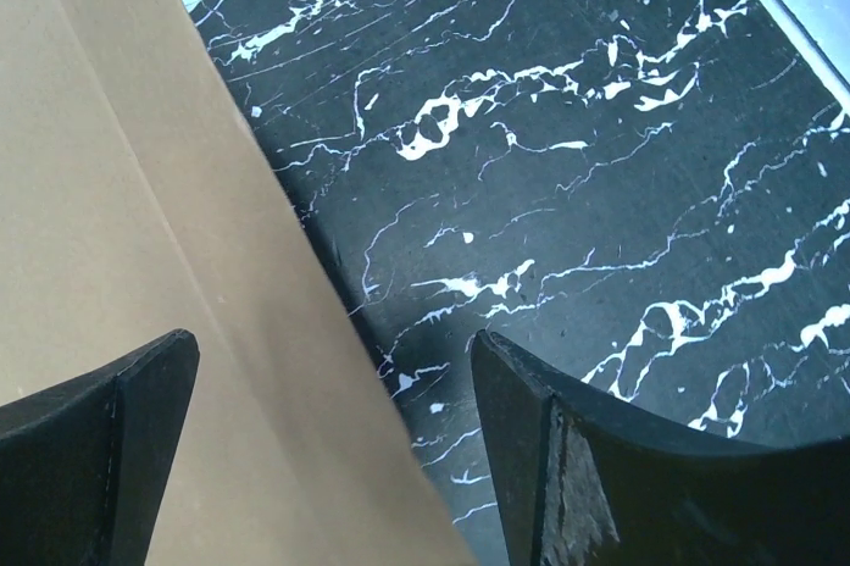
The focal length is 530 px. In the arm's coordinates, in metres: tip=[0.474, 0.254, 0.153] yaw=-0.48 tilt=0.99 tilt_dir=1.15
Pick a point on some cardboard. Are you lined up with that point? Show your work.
Cardboard: at (0, 184)
Going straight down, the gripper lands at: (365, 341)
Gap right in the image ≈ -0.204 m
Gap up in the image ≈ 0.088 m
Image right, in the arm's axes = (cos(yaw), sin(yaw)) = (cos(-0.48), sin(-0.48)) = (0.887, -0.462)
Image up, in the arm's axes = (-sin(yaw), cos(yaw)) = (0.462, 0.887)
Move = gap right × image right + gap up × image up = -0.204 × (0.887, -0.462) + 0.088 × (0.462, 0.887) = (-0.140, 0.172) m
Goal = tip + move = (0.474, 0.254) + (-0.140, 0.172) = (0.334, 0.426) m
Length of the move = √((-0.140)² + 0.172²) = 0.222 m
Lined up (within 0.02 m)? 0.222 ≥ 0.02, so no
